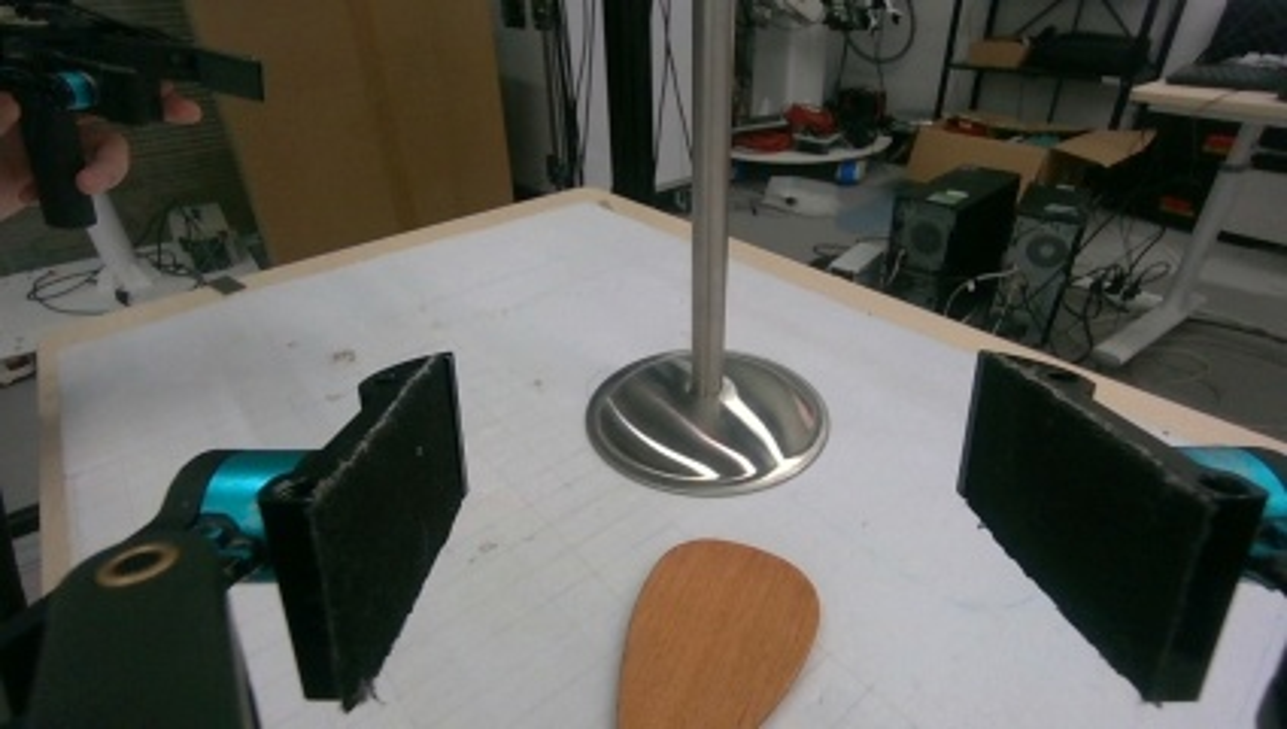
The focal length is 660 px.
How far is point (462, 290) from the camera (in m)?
0.579
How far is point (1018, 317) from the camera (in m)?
1.689
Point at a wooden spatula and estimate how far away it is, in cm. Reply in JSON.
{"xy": [726, 609], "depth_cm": 28.0}
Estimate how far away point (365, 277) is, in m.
0.613
